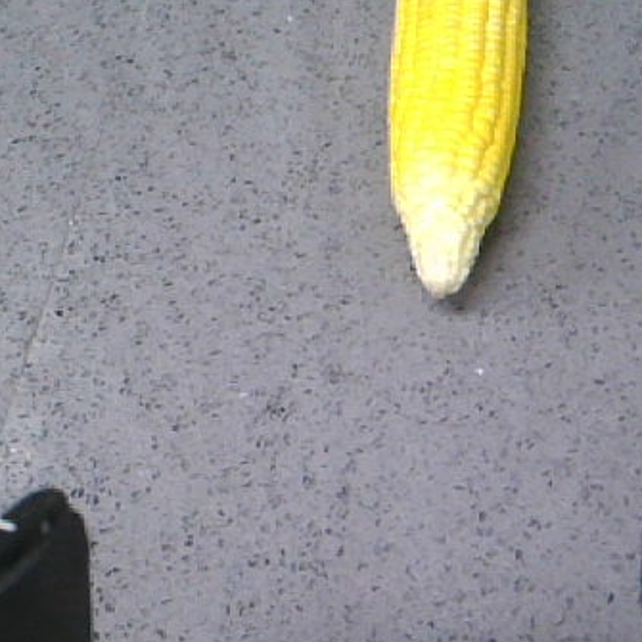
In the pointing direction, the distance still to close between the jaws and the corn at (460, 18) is 248 mm.
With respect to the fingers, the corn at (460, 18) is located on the right.
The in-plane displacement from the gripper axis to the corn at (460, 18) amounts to 33 mm right and 44 mm up.
